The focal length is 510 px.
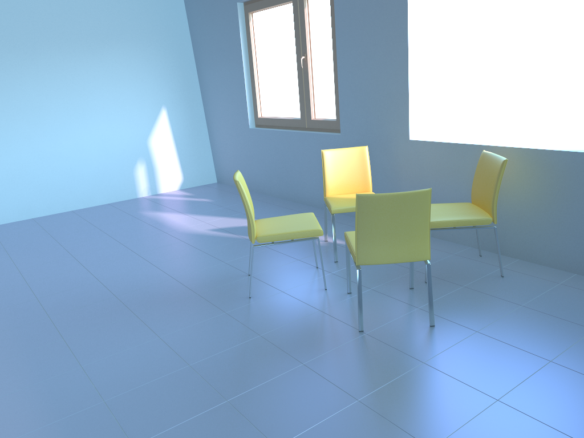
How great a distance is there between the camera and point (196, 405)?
2.03 m

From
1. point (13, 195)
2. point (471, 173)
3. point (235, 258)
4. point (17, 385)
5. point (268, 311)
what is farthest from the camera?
point (13, 195)

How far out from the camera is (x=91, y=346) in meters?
2.56

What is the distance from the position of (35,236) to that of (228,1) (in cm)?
301

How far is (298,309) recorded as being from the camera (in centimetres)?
278

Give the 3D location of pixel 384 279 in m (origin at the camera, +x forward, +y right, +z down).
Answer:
(3.08, 0.56, 0.37)

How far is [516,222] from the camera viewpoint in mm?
3178

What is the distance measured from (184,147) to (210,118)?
48 cm

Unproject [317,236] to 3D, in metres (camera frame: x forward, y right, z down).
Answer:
(2.93, 0.15, 0.10)

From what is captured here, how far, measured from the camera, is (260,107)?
17.7 ft

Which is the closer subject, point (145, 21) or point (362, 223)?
point (362, 223)

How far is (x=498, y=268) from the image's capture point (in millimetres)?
3105

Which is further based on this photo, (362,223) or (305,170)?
(305,170)

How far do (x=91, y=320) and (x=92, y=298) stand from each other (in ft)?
1.07

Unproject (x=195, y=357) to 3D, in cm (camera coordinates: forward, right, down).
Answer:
(238, -45, 65)

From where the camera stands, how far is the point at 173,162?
6043 mm

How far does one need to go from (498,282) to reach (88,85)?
4592 mm

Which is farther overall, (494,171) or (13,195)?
(13,195)

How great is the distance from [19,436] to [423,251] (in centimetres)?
187

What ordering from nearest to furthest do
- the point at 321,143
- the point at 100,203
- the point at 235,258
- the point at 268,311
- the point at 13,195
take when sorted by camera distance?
the point at 268,311
the point at 235,258
the point at 321,143
the point at 13,195
the point at 100,203

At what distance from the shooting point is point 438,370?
2133 millimetres

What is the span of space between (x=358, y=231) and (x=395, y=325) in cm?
53

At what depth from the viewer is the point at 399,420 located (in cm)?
185
